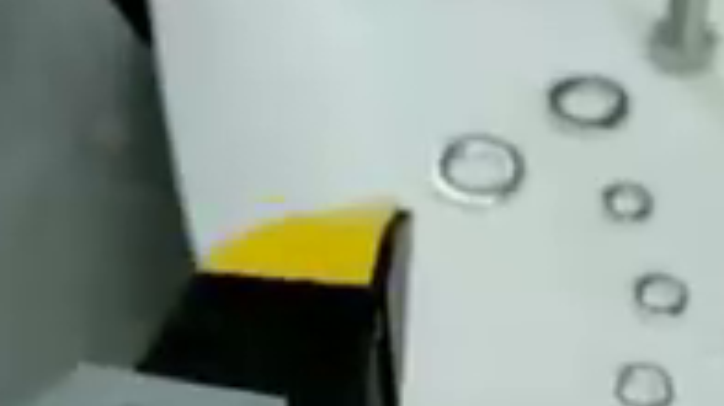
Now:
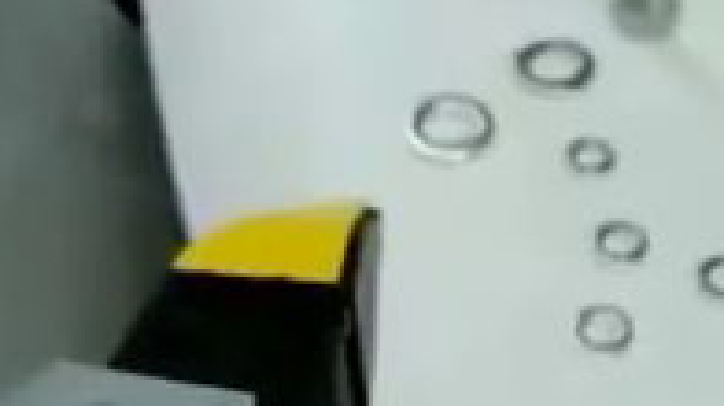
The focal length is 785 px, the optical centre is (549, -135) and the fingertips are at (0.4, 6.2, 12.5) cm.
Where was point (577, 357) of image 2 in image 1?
out of view
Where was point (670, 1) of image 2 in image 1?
[707, 35]
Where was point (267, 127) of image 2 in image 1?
[287, 156]
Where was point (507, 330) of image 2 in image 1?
[540, 382]
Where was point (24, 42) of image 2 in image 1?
[38, 56]
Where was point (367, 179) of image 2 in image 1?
[395, 187]
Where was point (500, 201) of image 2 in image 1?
[531, 246]
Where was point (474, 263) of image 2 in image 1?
[506, 311]
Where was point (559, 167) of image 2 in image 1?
[594, 213]
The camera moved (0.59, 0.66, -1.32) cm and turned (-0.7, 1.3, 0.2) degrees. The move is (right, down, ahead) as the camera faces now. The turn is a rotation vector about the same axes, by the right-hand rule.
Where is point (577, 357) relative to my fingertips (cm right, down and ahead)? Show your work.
Match in image 1: out of view, so can't triangulate
Depth by eye ≈ 19.8 cm
Right of the camera ≈ 0.8 cm
Down from the camera ≈ 14.5 cm
Offset = (right, down, depth) − fingertips = (0.8, 14.5, 19.8) − (0.4, 6.2, 12.5) = (0.4, 8.3, 7.3) cm
Between the fingers? no
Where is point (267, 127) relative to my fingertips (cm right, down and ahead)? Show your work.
Match in image 1: (287, 156)
Lens distortion: too large to triangulate
Depth by eye ≈ 28.8 cm
Right of the camera ≈ -11.3 cm
Down from the camera ≈ 10.5 cm
Offset = (right, down, depth) − fingertips = (-11.3, 10.5, 28.8) − (0.4, 6.2, 12.5) = (-11.7, 4.3, 16.3) cm
Between the fingers? no
